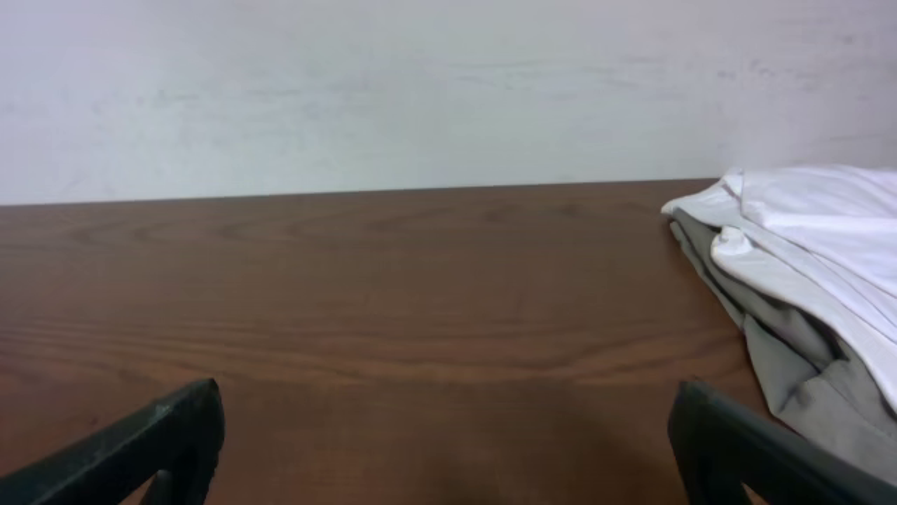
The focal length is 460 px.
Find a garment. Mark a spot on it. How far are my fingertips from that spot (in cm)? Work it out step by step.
Where the fingertips would meet: pixel (443, 417), depth ≈ 9.5 cm
Garment: pixel (820, 390), depth ≈ 25.8 cm
Forward = object depth − fingertip depth = 25.8 − 9.5 = 16.3 cm
Right of the fingertips ≈ 21.6 cm
Down from the fingertips ≈ 4.5 cm
Straight-line distance = √(forward² + right² + down²) = √(16.3² + 21.6² + 4.5²) = 27.4 cm
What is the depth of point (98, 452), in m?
0.06
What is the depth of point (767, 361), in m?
0.31
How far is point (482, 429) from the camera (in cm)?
28.7
